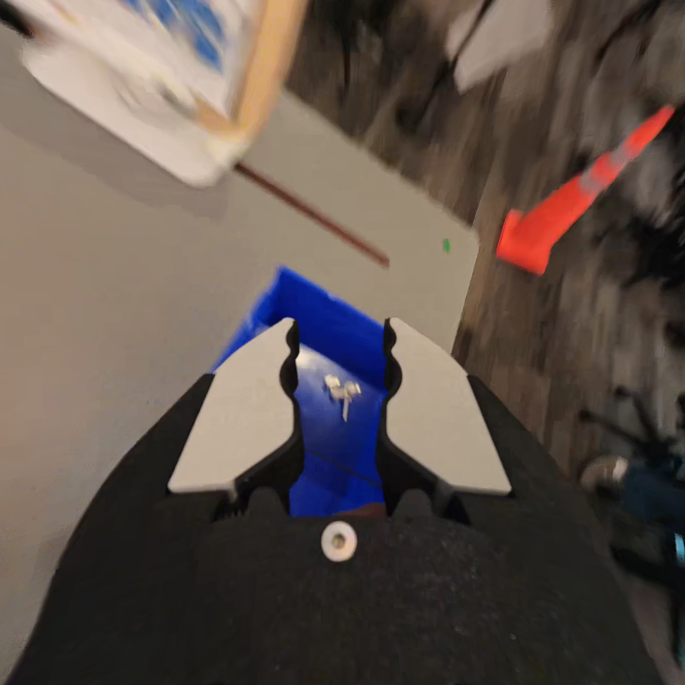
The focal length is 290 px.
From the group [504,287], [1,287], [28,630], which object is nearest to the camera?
[28,630]

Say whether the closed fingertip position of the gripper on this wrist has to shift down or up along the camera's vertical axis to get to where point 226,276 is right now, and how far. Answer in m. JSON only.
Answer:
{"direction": "up", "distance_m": 0.074}

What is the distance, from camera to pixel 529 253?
1647mm

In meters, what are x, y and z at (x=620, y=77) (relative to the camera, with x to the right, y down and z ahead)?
(2.792, -2.655, 2.885)

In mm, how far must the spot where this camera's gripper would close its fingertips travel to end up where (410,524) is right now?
102

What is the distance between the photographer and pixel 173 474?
0.207ft

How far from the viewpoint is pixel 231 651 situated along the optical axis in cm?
3.8

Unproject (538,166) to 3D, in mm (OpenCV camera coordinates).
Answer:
(1377, -1240, 2019)

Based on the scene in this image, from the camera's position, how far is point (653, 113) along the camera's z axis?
296.6cm

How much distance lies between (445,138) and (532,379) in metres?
1.491

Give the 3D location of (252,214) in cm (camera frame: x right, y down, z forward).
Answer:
(-12.4, -17.7, 39.7)

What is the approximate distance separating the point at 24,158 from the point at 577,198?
184.9 cm

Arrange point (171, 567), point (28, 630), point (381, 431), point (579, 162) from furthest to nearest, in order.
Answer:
point (579, 162) > point (28, 630) > point (381, 431) > point (171, 567)

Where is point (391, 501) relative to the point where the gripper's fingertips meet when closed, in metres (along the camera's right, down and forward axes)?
(0.043, 0.147, 0.105)

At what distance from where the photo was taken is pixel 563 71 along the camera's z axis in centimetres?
246.8

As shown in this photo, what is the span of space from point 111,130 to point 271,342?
0.437 metres

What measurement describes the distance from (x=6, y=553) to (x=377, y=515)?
0.321 metres

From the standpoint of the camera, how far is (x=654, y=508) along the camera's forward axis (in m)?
1.283

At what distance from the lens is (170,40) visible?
238 mm

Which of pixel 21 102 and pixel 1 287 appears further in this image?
pixel 21 102

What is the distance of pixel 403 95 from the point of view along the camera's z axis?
5.523 feet

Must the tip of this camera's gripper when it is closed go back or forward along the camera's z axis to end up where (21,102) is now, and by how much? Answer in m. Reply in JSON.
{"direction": "forward", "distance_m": 0.181}

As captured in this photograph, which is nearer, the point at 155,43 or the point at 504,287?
the point at 155,43

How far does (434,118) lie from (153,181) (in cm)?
196.0

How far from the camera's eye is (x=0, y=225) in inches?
11.59

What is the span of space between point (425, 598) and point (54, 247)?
0.438m

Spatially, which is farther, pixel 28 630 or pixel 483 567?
pixel 28 630
